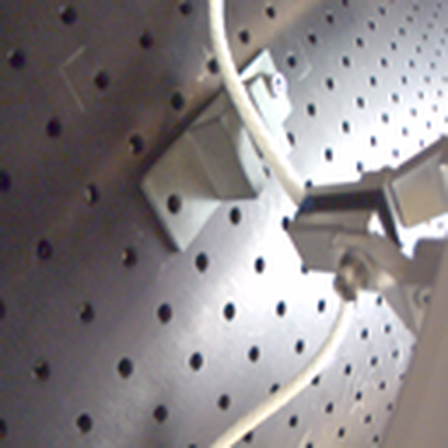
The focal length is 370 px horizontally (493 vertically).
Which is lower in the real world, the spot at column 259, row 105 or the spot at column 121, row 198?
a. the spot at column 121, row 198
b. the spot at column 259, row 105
a. the spot at column 121, row 198
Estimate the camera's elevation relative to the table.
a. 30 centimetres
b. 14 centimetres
b. 14 centimetres
